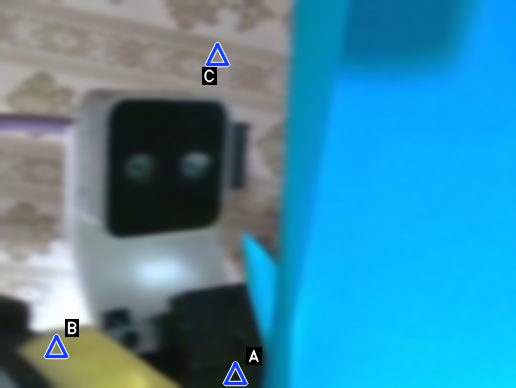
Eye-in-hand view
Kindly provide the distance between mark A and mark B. ~68 millimetres
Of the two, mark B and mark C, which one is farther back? mark C
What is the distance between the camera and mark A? ~196 millimetres
